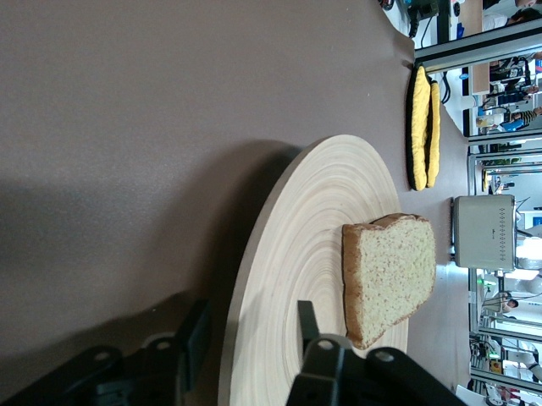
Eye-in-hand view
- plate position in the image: [313, 228]
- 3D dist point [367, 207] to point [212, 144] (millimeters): 183
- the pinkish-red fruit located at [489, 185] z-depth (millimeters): not in frame
